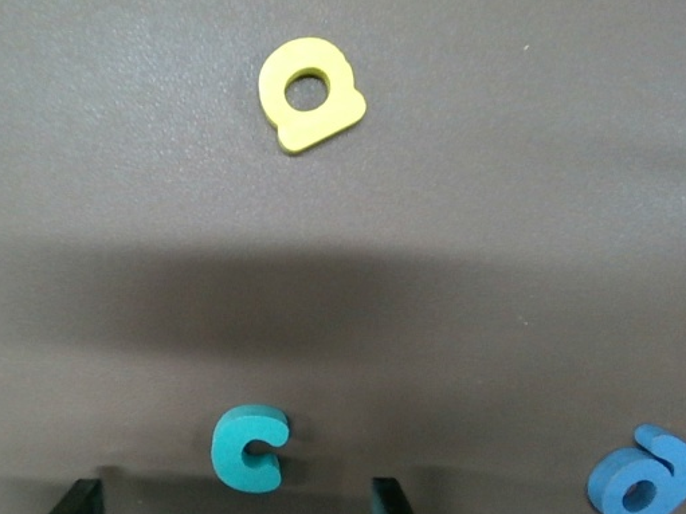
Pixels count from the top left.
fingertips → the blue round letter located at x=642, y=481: 13 cm.
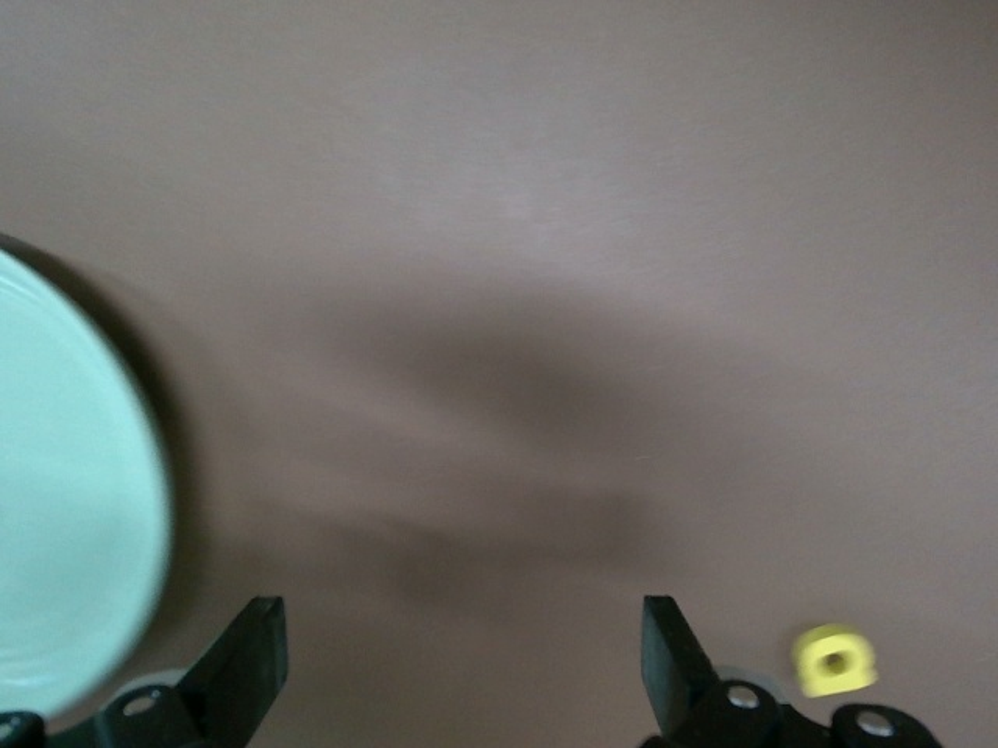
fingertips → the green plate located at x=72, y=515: 17 cm.
